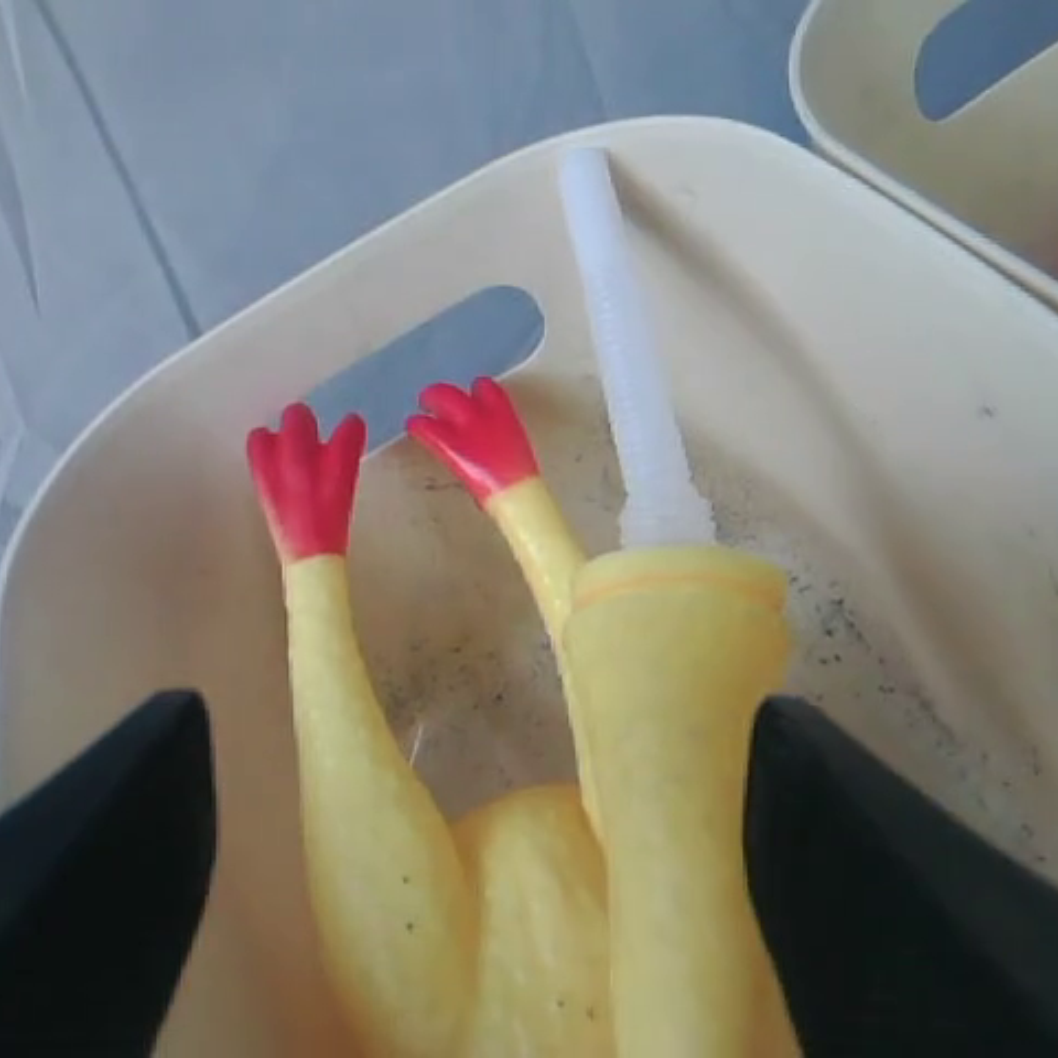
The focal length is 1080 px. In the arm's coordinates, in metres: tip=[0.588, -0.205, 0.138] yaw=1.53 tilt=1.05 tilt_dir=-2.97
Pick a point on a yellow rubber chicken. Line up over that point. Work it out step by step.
Yellow rubber chicken: pixel (481, 935)
Spot straight below the gripper: (620, 924)
Gap right in the picture ≈ -0.031 m
Gap up in the picture ≈ 0.007 m
Picture right, in the arm's axes = (cos(yaw), sin(yaw)) = (cos(1.53), sin(1.53)) = (0.041, 0.999)
Picture up, in the arm's axes = (-sin(yaw), cos(yaw)) = (-0.999, 0.041)
Move = gap right × picture right + gap up × picture up = -0.031 × (0.041, 0.999) + 0.007 × (-0.999, 0.041) = (-0.008, -0.031) m
Target = tip + move = (0.588, -0.205) + (-0.008, -0.031) = (0.580, -0.236) m
Distance to move = √((-0.008)² + (-0.031)²) = 0.032 m
Lined up already (within 0.02 m)? 0.032 ≥ 0.02, so no
